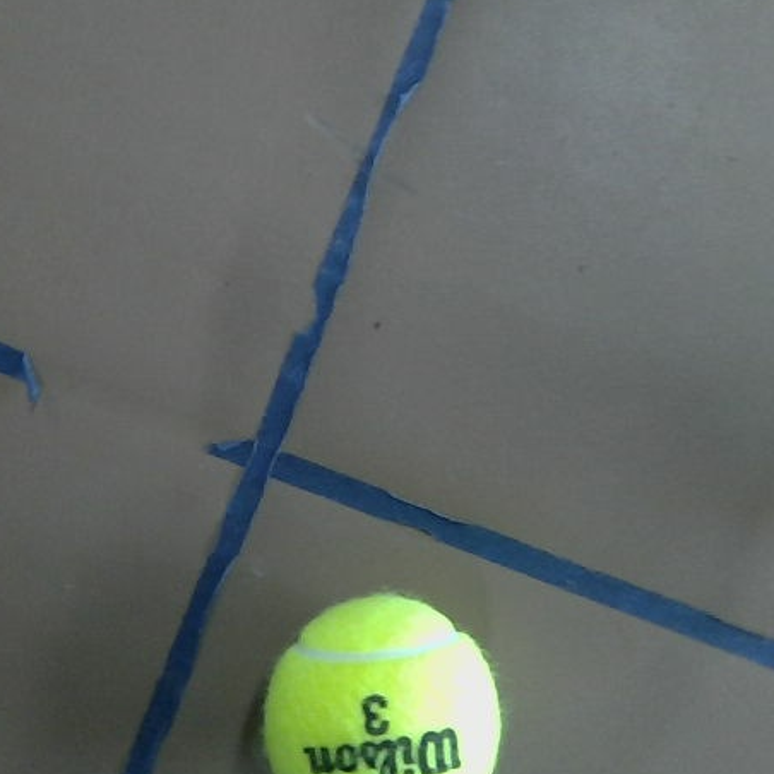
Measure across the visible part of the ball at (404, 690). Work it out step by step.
Physical span ≈ 6.5 cm
Edges: (267, 690), (495, 690)
Apparent span = 495 - 267 = 228 px
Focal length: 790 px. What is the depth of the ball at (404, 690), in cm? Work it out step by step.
Distance from the camera = focal length * physical span / apparent span = 790 * 6.5 / 228 = 22.5 cm
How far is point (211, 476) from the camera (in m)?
0.28
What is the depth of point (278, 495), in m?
0.28
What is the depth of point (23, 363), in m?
0.28
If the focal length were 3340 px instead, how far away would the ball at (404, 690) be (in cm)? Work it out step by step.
Distance from the camera = focal length * physical span / apparent span = 3340 * 6.5 / 228 = 95.2 cm
